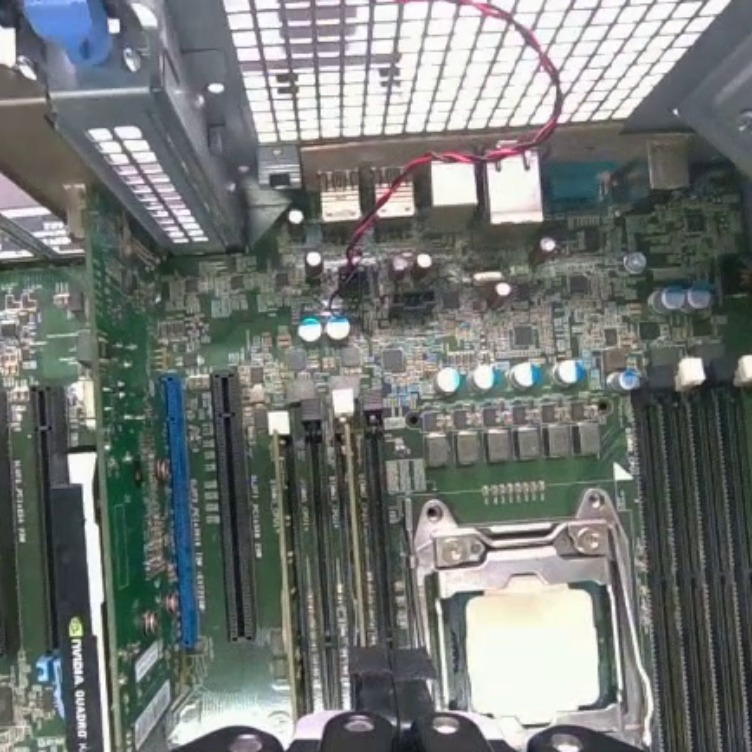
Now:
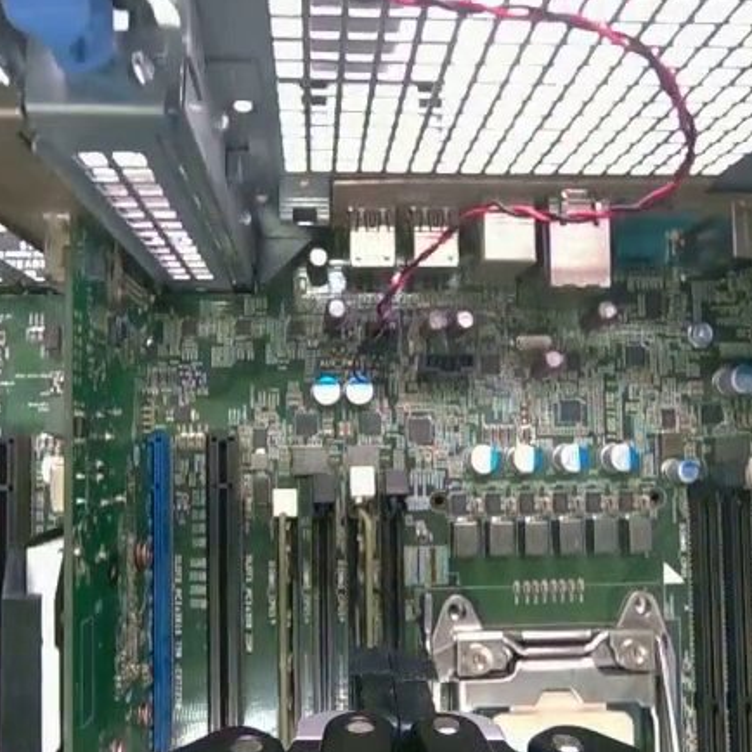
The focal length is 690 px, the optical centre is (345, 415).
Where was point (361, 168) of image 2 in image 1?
[322, 135]
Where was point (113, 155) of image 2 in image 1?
[115, 129]
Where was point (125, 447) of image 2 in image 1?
[142, 376]
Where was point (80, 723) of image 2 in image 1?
[118, 585]
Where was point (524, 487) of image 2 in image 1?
[486, 404]
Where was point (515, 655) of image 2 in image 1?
[486, 547]
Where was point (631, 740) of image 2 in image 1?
[590, 613]
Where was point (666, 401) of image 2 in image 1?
[608, 322]
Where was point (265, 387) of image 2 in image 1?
[259, 332]
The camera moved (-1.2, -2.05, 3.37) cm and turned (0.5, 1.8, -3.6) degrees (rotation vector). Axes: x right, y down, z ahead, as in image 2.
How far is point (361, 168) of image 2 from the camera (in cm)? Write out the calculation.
Match in image 1: (322, 135)
Lens distortion: small
With the camera's turn undone = (322, 135) rotated by (-0.5, -1.8, 3.6) degrees = (318, 140)
Shift in x = 318 - 361 = -43 px
Pixels from centre = 318 - 345 = -27 px
Depth = (focal length * move right - pixels from centre * move ahead) / shift = (690 * (-1.2) - (-27) * 3.37) / (-43) = (-828 - (-90.99)) / (-43) = -737.01 / (-43) = 17.1 cm
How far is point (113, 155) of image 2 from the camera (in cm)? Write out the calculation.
Match in image 1: (115, 129)
Lens distortion: small
With the camera's turn undone = (115, 129) rotated by (-0.5, -1.8, 3.6) degrees = (110, 118)
Shift in y = 118 - 155 = -37 px
Pixels from centre = 118 - 415 = -297 px
Depth = (focal length * move down - pixels from centre * move ahead) / shift = (690 * (-2.05) - (-297) * 3.37) / (-37) = (-1414.5 - (-1000.89)) / (-37) = -413.61 / (-37) = 11.2 cm
